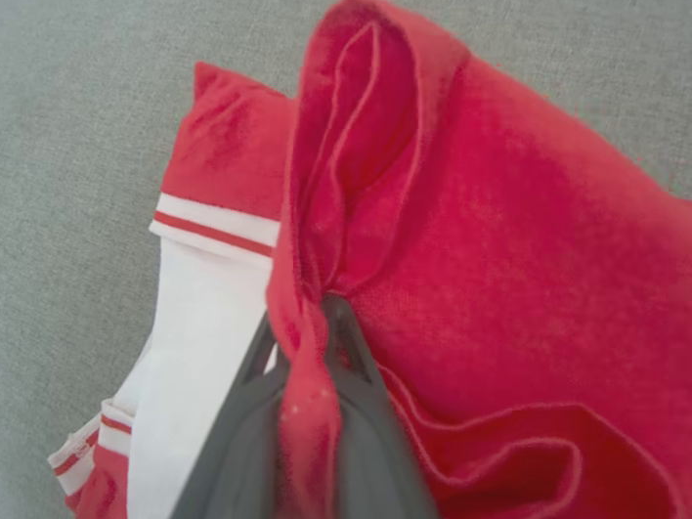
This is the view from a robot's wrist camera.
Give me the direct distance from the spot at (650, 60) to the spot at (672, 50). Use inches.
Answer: roughly 0.3 in
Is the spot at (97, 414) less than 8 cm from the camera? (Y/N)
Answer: N
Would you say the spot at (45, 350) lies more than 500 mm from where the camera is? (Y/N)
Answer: N
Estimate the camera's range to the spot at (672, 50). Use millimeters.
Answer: The depth is 169 mm.
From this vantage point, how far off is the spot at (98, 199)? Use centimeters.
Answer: It's about 22.7 cm away.
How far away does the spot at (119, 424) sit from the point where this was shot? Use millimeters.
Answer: Looks like 164 mm.
